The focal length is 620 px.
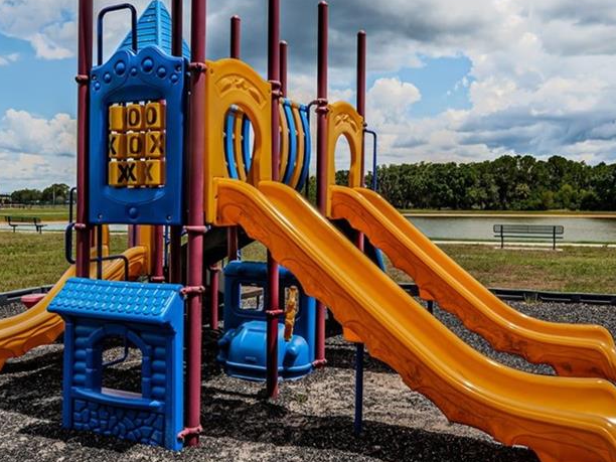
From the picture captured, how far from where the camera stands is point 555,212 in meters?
69.1

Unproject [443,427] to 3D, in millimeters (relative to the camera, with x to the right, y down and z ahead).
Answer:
(1289, 1788, 5978)

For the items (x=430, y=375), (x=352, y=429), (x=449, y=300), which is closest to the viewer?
(x=430, y=375)

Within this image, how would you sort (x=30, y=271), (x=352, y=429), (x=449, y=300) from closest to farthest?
(x=352, y=429)
(x=449, y=300)
(x=30, y=271)

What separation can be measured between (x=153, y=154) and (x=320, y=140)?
2.39 m

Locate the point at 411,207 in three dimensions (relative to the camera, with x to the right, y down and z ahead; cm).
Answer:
(1282, -319, 7495)

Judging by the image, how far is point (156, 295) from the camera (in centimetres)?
571

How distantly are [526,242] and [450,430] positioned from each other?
21347 mm

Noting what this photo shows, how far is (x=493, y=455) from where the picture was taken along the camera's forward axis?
5340 millimetres

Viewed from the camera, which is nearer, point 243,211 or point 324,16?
point 243,211

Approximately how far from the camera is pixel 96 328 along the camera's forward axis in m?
5.90

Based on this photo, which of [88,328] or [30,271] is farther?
[30,271]

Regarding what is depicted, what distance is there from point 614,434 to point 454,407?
1169mm

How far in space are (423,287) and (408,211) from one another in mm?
60132

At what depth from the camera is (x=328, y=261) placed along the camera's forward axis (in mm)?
5612

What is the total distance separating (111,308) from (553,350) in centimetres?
460

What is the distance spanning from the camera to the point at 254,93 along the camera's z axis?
662 cm

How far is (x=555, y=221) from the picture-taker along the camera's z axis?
48757mm

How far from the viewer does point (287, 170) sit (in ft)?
24.5

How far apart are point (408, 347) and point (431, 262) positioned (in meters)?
2.42

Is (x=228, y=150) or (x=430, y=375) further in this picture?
(x=228, y=150)

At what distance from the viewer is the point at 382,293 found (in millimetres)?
5762

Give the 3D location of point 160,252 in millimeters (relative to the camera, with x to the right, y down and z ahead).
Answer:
(-2026, 232, 8917)
